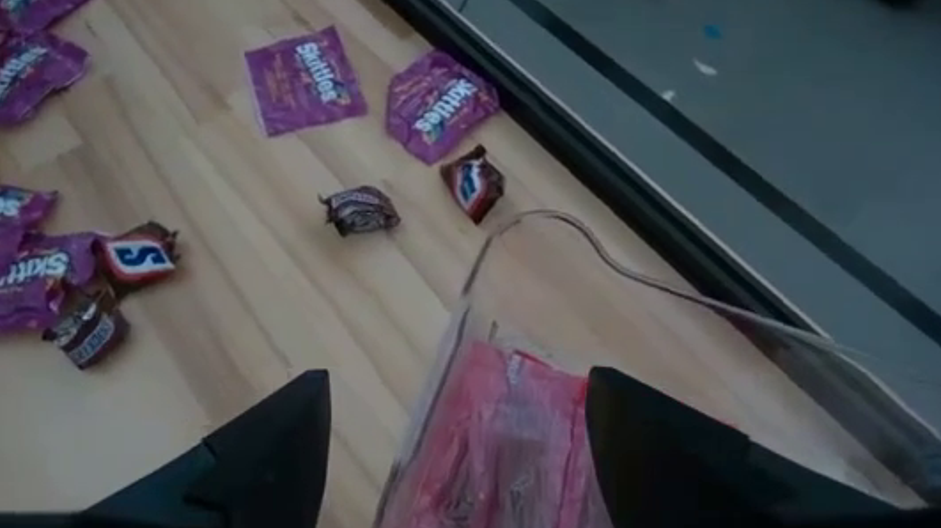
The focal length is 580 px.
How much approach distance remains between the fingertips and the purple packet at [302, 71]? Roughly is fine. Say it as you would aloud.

thirty-five centimetres

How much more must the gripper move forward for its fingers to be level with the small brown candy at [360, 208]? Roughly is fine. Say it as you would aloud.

twenty-four centimetres

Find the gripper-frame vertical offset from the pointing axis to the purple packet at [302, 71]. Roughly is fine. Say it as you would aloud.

six centimetres up

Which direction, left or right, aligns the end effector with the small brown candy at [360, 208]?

left

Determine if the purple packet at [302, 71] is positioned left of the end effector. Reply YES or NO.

YES

